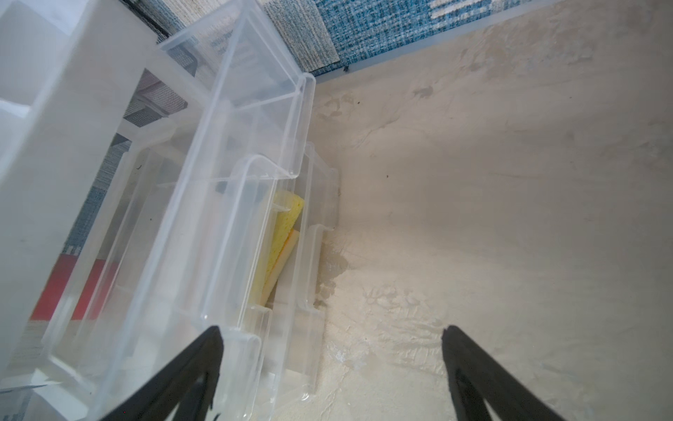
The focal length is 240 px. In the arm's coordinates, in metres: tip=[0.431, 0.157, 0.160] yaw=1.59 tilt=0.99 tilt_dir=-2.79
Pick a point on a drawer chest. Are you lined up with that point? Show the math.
Drawer chest: at (55, 127)
Spot straight below the gripper: (406, 337)
Gap right in the image ≈ -0.110 m
Gap up in the image ≈ 0.086 m
Image right, in the arm's axes = (cos(yaw), sin(yaw)) = (cos(1.59), sin(1.59)) = (-0.019, 1.000)
Image up, in the arm's axes = (-sin(yaw), cos(yaw)) = (-1.000, -0.019)
Move = gap right * image right + gap up * image up = -0.110 * (-0.019, 1.000) + 0.086 * (-1.000, -0.019) = (-0.084, -0.112) m
Target = tip + move = (0.431, 0.157) + (-0.084, -0.112) = (0.347, 0.045) m
Length of the move = sqrt((-0.084)^2 + (-0.112)^2) = 0.140 m
Lined up (within 0.02 m)? 0.140 >= 0.02, so no
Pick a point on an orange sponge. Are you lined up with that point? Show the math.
Orange sponge: at (288, 251)
Spot straight below the gripper: (406, 337)
Gap right in the image ≈ -0.125 m
Gap up in the image ≈ 0.085 m
Image right, in the arm's axes = (cos(yaw), sin(yaw)) = (cos(1.59), sin(1.59)) = (-0.019, 1.000)
Image up, in the arm's axes = (-sin(yaw), cos(yaw)) = (-1.000, -0.019)
Move = gap right * image right + gap up * image up = -0.125 * (-0.019, 1.000) + 0.085 * (-1.000, -0.019) = (-0.083, -0.127) m
Target = tip + move = (0.431, 0.157) + (-0.083, -0.127) = (0.348, 0.030) m
Length of the move = sqrt((-0.083)^2 + (-0.127)^2) = 0.152 m
Lined up (within 0.02 m)? 0.152 >= 0.02, so no
